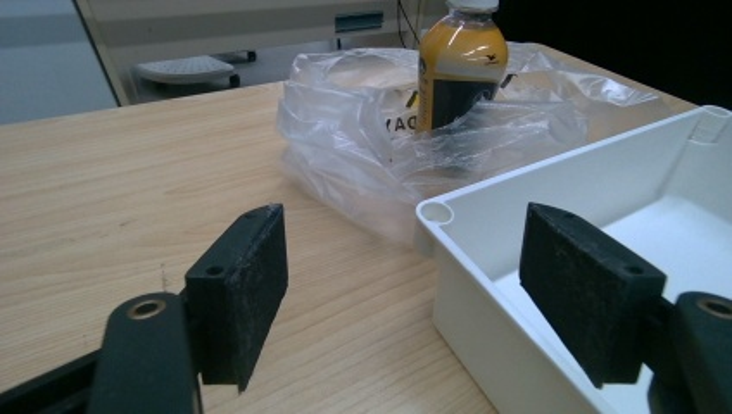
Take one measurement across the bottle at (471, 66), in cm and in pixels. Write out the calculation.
True size ≈ 5.3 cm
Opposite edges: (421, 64), (505, 68)
Size in the image = √((505 - 421)² + (68 - 64)²) = 84 px
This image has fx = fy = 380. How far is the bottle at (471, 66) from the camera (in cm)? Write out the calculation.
Distance = focal length × true size / size in the image = 380 × 5.3 / 84 = 24.0 cm
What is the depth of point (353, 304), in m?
0.240
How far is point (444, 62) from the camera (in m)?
0.232
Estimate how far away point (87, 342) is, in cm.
21.3
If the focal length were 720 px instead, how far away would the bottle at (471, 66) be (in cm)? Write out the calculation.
Distance = focal length × true size / size in the image = 720 × 5.3 / 84 = 45.4 cm
